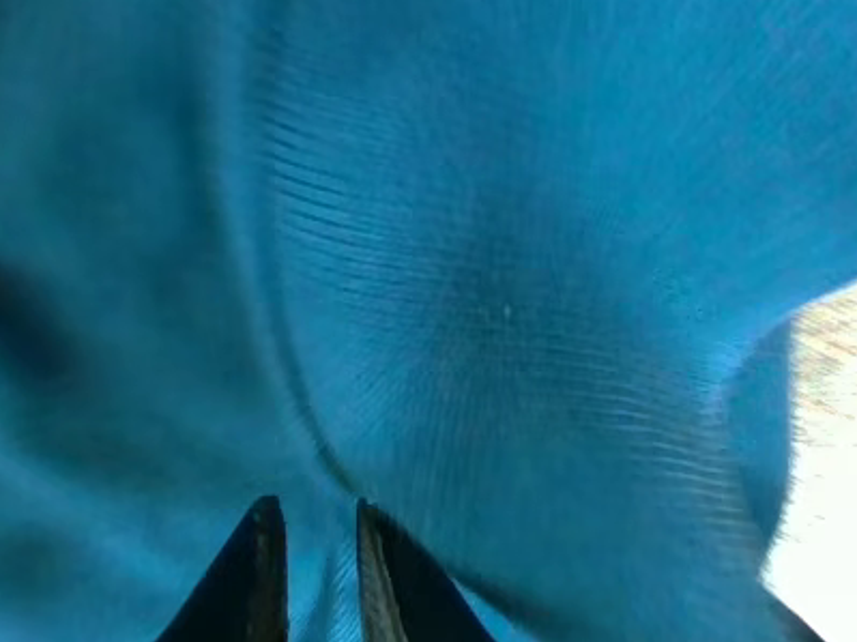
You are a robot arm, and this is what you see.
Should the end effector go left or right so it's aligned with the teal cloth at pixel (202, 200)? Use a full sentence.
To bring the tool in line with the teal cloth at pixel (202, 200), nudge it left.

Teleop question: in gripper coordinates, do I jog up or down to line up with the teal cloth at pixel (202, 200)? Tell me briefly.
It's up.

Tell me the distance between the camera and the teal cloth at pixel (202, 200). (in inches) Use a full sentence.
The teal cloth at pixel (202, 200) sits 6 in from the camera.

